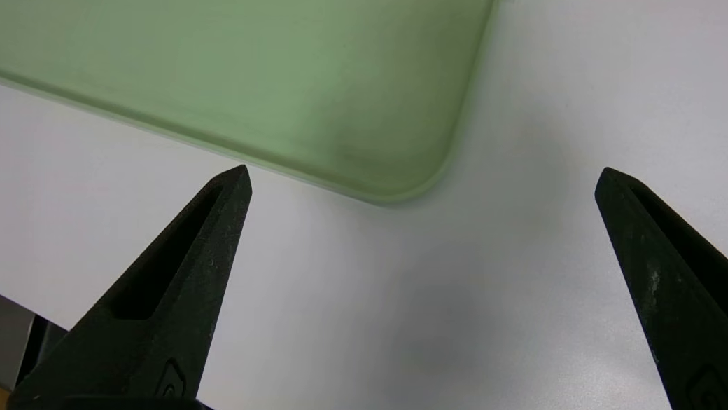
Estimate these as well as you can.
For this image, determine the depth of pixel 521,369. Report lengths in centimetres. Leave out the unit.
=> 20.8
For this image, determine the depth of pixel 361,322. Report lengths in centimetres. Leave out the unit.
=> 23.5
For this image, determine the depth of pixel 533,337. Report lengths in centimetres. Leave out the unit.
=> 20.7
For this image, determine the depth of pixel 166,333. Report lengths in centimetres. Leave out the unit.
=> 7.5
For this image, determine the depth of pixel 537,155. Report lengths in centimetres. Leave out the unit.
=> 20.8
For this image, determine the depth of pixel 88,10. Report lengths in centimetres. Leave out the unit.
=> 29.8
